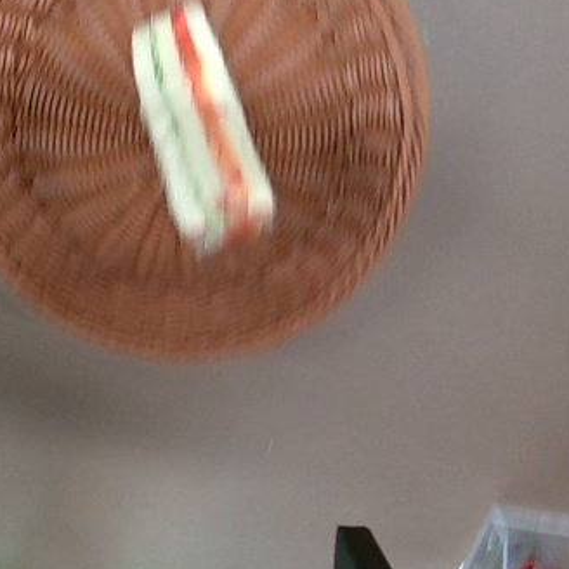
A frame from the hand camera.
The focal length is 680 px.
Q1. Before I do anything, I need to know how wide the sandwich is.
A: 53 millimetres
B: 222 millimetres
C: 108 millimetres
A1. A

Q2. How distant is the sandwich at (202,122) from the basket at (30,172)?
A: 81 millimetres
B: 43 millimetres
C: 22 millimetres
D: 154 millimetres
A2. D

